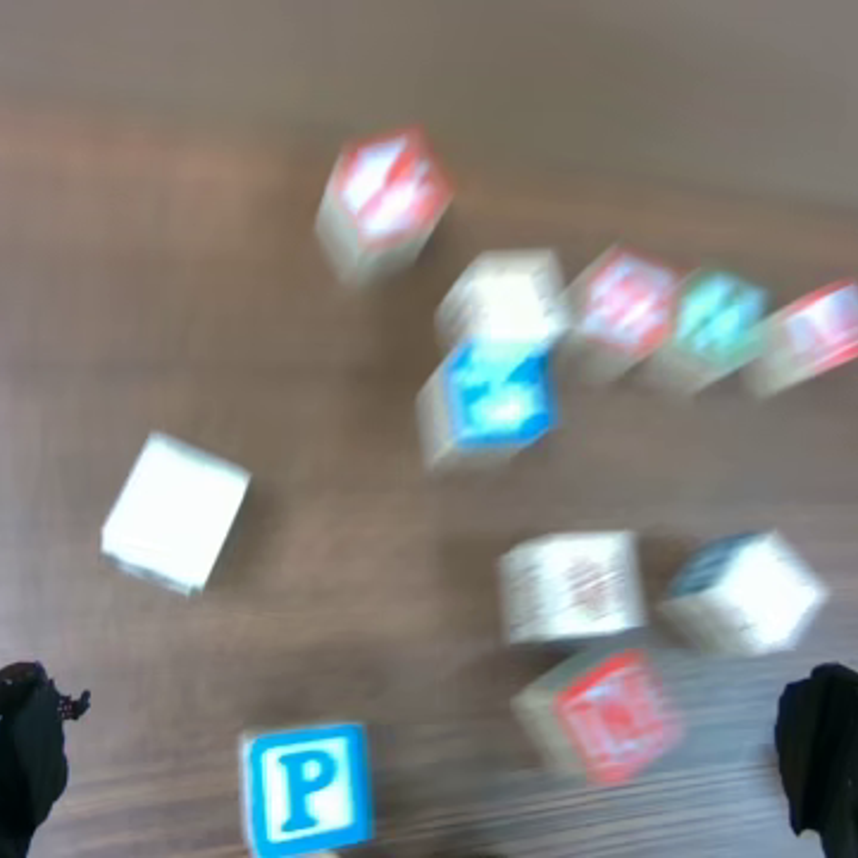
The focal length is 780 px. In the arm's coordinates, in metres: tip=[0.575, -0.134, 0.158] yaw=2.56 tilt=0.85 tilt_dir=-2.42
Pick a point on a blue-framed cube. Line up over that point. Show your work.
Blue-framed cube: at (308, 813)
Where the gripper would land: (278, 711)
Offset right in the image ≈ 0.006 m
Offset up in the image ≈ -0.025 m
Image right, in the arm's axes = (cos(yaw), sin(yaw)) = (cos(2.56), sin(2.56)) = (-0.836, 0.549)
Image up, in the arm's axes = (-sin(yaw), cos(yaw)) = (-0.549, -0.836)
Move = offset right * image right + offset up * image up = 0.006 * (-0.836, 0.549) + (-0.025) * (-0.549, -0.836) = (0.009, 0.024) m
Goal = tip + move = (0.575, -0.134) + (0.009, 0.024) = (0.584, -0.110) m
Distance to move = sqrt(0.009^2 + 0.024^2) = 0.026 m
Lined up before the move (within 0.02 m)? 0.026 >= 0.02, so no
